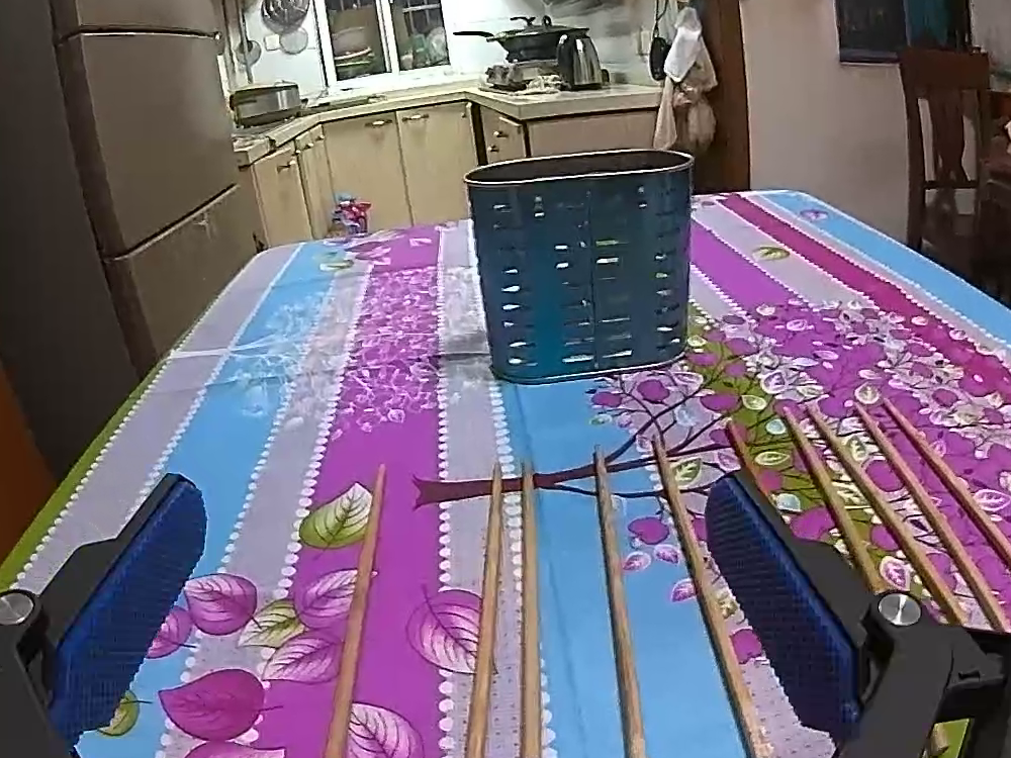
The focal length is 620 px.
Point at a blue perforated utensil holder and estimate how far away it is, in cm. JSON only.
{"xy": [579, 239], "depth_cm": 38.7}
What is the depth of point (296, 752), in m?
0.188
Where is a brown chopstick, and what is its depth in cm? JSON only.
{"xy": [343, 713], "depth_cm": 20.4}
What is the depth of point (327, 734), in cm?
19.6
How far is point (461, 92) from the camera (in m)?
2.917
